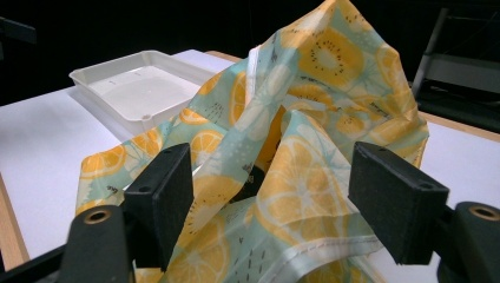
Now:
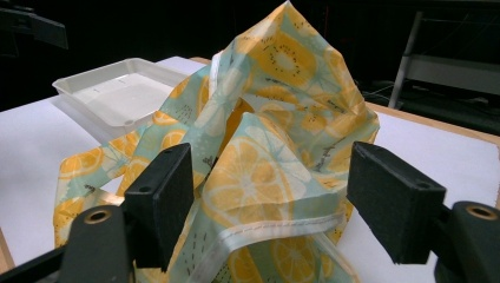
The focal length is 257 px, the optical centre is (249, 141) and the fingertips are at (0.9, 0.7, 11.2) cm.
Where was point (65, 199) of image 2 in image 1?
[87, 201]
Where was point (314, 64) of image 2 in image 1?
[361, 63]
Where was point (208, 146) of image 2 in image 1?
[248, 152]
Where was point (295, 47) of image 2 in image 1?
[341, 44]
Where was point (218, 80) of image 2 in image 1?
[257, 77]
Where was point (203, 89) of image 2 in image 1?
[237, 86]
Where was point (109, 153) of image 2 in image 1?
[131, 152]
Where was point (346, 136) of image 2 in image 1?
[391, 142]
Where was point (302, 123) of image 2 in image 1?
[337, 125]
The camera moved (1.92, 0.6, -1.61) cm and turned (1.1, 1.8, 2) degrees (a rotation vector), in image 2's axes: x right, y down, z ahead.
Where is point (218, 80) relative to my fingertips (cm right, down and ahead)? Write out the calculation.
In image 1: (257, 77)
Lens distortion: small
Without the rotation = (257, 77) rotated by (-1.1, -1.8, -2) degrees = (247, 82)
Shift in x = 247 - 218 = 29 px
Pixels from centre = 247 - 249 = -2 px
Depth = (focal length · move right - pixels from centre · move ahead) / shift = (257 · 1.92 - (-2) · (-1.61)) / 29 = (493.44 - 3.22) / 29 = 490.22 / 29 = 16.9 cm
Right of the camera = (x - centre x) · depth / focal length = (218 - 249) · 16.9 / 257 = -2.0 cm
Down from the camera = (y - centre y) · depth / focal length = (80 - 141) · 16.9 / 257 = -4.0 cm
From the fingertips = (right, down, depth) - fingertips = (-2.0, -4.0, 16.9) - (0.9, 0.7, 11.2) = (-2.9, -4.7, 5.7) cm
Would the fingertips close on that exact spot? no
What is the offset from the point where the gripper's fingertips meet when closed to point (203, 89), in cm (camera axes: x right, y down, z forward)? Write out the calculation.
In image 1: (237, 86)
Lens distortion: small
Without the rotation = (237, 86) rotated by (-1.1, -1.8, -2) degrees = (227, 92)
Shift in x = 227 - 203 = 24 px
Pixels from centre = 227 - 249 = -22 px
Depth = (focal length · move right - pixels from centre · move ahead) / shift = (257 · 1.92 - (-22) · (-1.61)) / 24 = (493.44 - 35.42) / 24 = 458.02 / 24 = 19.1 cm
Right of the camera = (x - centre x) · depth / focal length = (203 - 249) · 19.1 / 257 = -3.4 cm
Down from the camera = (y - centre y) · depth / focal length = (89 - 141) · 19.1 / 257 = -3.9 cm
From the fingertips = (right, down, depth) - fingertips = (-3.4, -3.9, 19.1) - (0.9, 0.7, 11.2) = (-4.3, -4.6, 7.9) cm
Would the fingertips close on that exact spot? no
